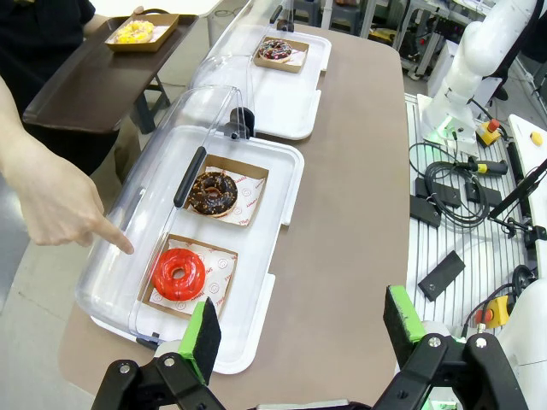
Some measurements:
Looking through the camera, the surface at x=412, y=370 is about 3.0 inches away.
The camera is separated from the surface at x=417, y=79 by 92.1 inches.
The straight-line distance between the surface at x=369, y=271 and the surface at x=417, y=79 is 95.7 inches.
